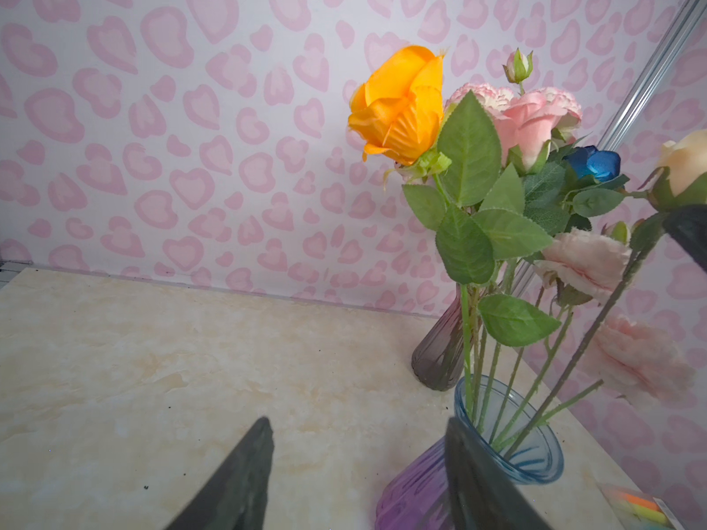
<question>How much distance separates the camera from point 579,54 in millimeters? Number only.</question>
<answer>638</answer>
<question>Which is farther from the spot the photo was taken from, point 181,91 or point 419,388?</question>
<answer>point 419,388</answer>
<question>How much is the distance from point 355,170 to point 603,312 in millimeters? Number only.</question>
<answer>488</answer>
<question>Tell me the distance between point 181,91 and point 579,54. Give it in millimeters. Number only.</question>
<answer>802</answer>
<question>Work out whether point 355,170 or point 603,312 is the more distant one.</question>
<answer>point 355,170</answer>
